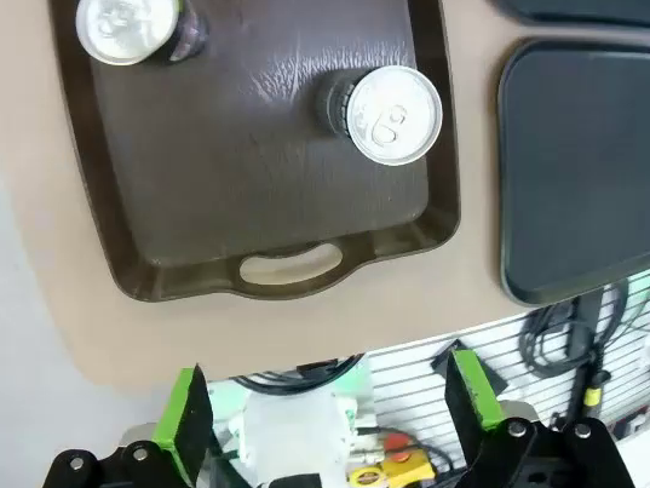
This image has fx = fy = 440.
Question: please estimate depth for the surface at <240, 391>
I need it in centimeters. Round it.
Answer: roughly 53 centimeters

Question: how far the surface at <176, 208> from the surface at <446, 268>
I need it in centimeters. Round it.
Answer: roughly 25 centimeters

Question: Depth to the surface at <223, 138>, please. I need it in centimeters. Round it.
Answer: roughly 32 centimeters

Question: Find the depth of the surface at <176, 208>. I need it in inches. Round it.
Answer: roughly 13 inches

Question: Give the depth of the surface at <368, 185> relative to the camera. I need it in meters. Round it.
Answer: roughly 0.35 meters

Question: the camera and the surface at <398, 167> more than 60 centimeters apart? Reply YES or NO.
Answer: NO

